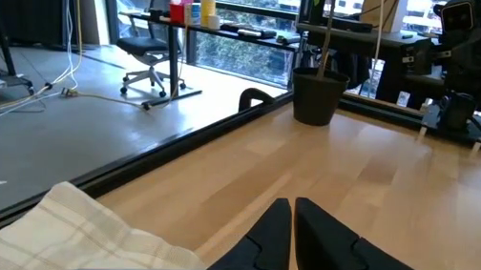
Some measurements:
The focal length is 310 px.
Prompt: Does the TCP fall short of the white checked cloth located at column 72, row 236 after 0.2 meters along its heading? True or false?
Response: False.

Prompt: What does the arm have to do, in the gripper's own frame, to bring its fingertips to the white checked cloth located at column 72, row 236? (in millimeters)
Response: 169 millimeters left, 91 millimeters down and 119 millimeters forward.

